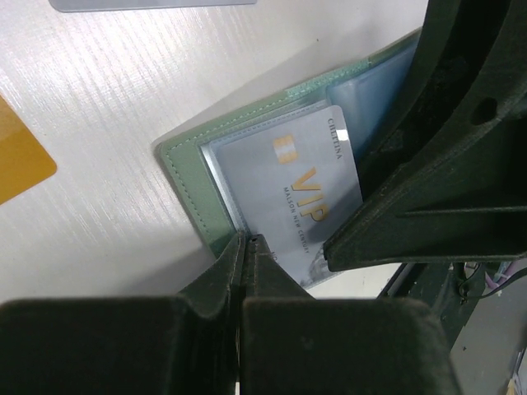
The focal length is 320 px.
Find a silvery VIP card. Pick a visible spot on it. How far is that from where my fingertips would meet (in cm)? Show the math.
Where the fingertips would meet: pixel (251, 242), depth ≈ 14.9 cm
Silvery VIP card: pixel (290, 173), depth ≈ 13.5 cm
Forward = object depth - fingertip depth = 13.5 - 14.9 = -1.4 cm
Right of the fingertips ≈ 1.7 cm
Down from the fingertips ≈ -3.1 cm
Straight-line distance = √(forward² + right² + down²) = √((-1.4)² + 1.7² + (-3.1)²) = 3.8 cm
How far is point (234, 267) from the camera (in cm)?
10.0
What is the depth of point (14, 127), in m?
0.098
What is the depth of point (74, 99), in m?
0.107
